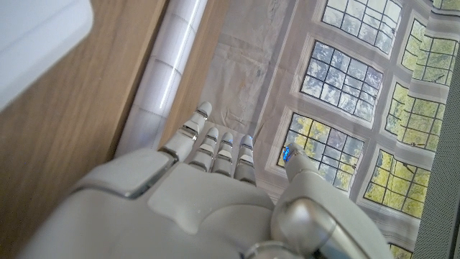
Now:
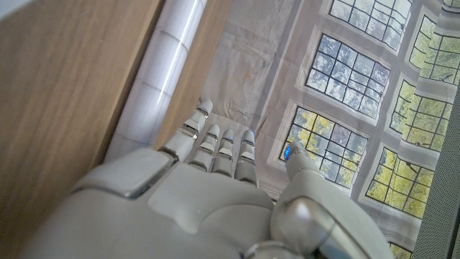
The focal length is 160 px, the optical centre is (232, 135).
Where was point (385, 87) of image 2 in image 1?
[379, 90]
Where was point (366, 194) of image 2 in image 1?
[364, 196]
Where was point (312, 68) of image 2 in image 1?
[306, 75]
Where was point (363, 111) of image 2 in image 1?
[358, 114]
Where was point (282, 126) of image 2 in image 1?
[278, 133]
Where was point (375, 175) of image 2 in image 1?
[372, 178]
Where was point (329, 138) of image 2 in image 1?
[325, 142]
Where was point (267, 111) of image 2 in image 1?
[263, 119]
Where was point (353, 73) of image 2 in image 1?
[347, 77]
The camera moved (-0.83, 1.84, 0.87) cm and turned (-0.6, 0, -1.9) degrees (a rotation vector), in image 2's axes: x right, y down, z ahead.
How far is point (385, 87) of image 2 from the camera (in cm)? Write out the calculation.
In image 1: (379, 90)
Lens distortion: small
With the camera's turn undone = (379, 90) rotated by (0.6, 0, 1.9) degrees = (381, 93)
Parallax in y = 93 - 87 = 6 px, too small to triangulate
Depth by eye ≈ 53.2 cm
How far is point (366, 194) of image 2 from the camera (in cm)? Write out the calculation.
In image 1: (364, 196)
Lens distortion: small
With the camera's turn undone = (364, 196) rotated by (0.6, 0, 1.9) degrees = (361, 198)
Parallax in x = 361 - 366 = -5 px, too small to triangulate
Depth by eye ≈ 53.5 cm
